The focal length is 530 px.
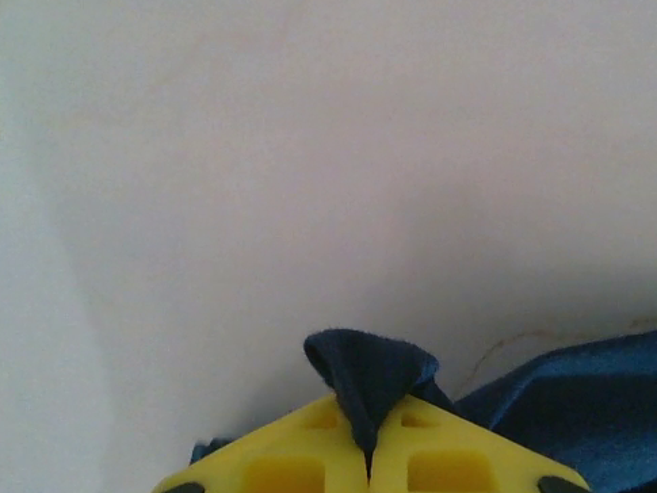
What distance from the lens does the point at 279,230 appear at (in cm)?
19.4

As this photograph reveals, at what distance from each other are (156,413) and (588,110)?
0.190 meters

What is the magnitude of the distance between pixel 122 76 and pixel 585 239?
0.582 feet

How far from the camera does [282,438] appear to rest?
0.076 metres

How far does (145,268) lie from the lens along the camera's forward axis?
0.205m

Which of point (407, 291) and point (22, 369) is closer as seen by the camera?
point (407, 291)

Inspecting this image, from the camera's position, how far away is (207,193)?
198mm

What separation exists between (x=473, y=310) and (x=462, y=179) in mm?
45

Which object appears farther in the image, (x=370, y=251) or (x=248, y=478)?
(x=370, y=251)

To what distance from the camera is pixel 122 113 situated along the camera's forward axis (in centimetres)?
20.4

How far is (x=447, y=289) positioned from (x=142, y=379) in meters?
0.119

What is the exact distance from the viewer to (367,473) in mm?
67

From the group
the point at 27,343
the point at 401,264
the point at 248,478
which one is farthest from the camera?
the point at 27,343

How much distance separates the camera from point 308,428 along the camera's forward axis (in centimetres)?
7.9

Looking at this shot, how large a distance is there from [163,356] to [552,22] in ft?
0.601

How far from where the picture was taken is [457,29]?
0.177 meters

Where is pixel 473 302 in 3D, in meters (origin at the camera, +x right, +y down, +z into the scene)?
(0.050, 0.019, 0.182)

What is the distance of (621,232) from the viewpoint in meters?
0.171

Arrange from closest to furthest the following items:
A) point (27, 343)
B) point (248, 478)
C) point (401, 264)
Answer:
point (248, 478) → point (401, 264) → point (27, 343)

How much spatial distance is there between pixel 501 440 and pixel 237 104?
15.5 centimetres

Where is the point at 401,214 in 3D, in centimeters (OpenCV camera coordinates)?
(2.6, -1.1, 18.5)

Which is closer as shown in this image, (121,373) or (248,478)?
(248,478)

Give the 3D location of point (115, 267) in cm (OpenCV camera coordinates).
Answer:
(-8.0, 0.8, 20.8)
